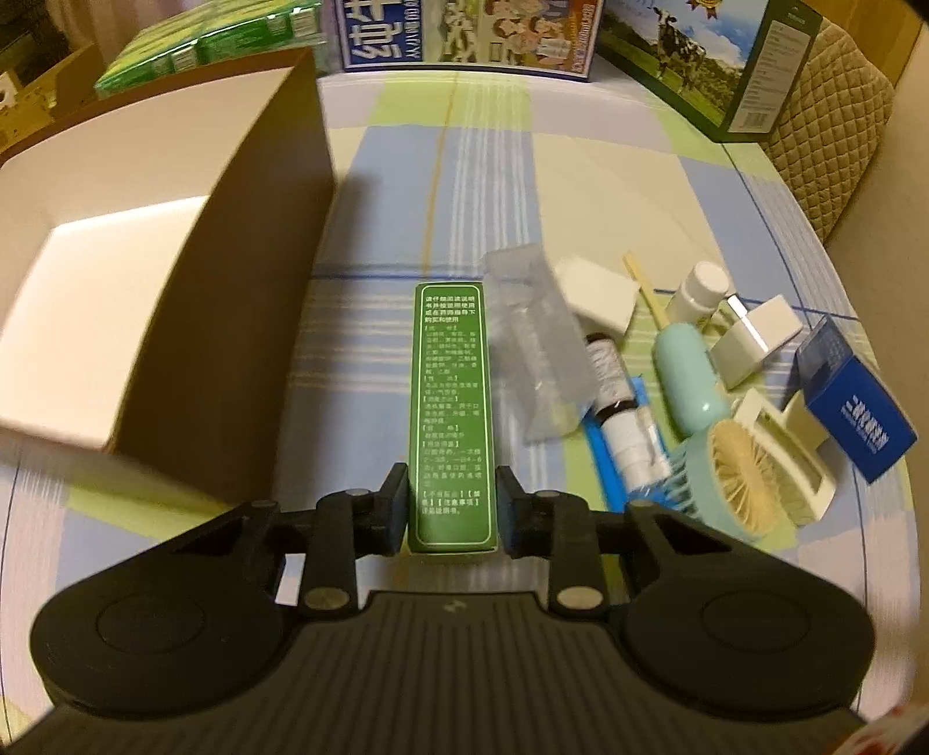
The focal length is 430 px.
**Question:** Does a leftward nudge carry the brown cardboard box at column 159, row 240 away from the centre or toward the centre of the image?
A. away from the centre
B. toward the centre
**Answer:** A. away from the centre

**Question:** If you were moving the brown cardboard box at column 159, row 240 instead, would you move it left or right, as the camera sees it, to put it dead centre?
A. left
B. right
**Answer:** B. right

